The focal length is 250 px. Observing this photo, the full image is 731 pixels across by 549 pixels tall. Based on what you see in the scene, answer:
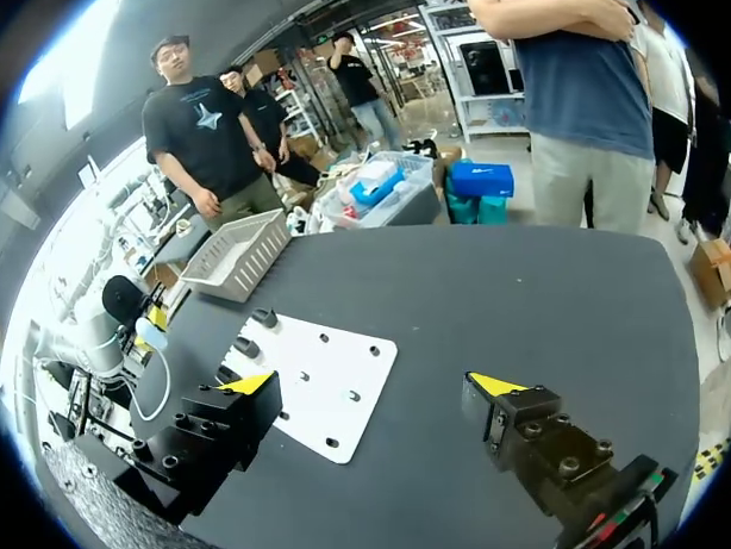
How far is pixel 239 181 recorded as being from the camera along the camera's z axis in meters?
0.889

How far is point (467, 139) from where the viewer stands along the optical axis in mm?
2465

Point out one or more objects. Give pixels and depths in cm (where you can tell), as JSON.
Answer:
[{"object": "basket", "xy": [236, 253]}, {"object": "plate", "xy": [319, 378], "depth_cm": 29.5}]

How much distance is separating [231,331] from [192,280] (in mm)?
227

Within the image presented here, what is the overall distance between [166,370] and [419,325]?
0.632 metres

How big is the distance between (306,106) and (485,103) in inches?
91.54

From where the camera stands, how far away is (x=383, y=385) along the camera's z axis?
0.267 meters

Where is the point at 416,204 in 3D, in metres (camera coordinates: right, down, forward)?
(0.162, -0.228, 0.777)

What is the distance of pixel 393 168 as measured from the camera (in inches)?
30.36

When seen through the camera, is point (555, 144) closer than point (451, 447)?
No

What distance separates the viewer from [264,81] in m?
2.596

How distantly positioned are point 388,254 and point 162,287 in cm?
38.9

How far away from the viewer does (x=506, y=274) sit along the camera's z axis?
0.302m

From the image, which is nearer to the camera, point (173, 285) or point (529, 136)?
point (529, 136)

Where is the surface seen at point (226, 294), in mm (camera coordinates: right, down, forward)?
(-312, 43, 503)

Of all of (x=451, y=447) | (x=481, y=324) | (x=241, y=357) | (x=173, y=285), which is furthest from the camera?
(x=173, y=285)

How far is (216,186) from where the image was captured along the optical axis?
841mm

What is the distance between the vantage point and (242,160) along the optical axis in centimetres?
86.4
